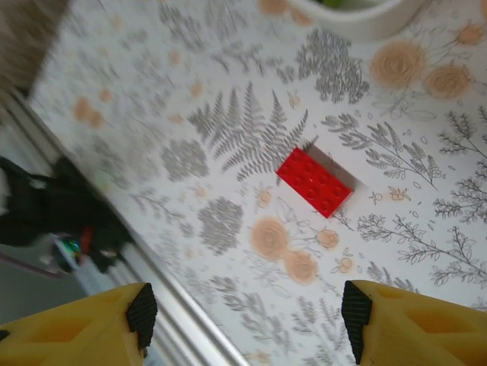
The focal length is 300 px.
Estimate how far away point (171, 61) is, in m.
0.37
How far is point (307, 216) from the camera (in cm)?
28.1
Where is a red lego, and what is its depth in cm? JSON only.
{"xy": [307, 177], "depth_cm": 26.2}
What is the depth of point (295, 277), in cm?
28.2
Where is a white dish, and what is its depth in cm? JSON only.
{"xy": [361, 20], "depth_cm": 20.8}
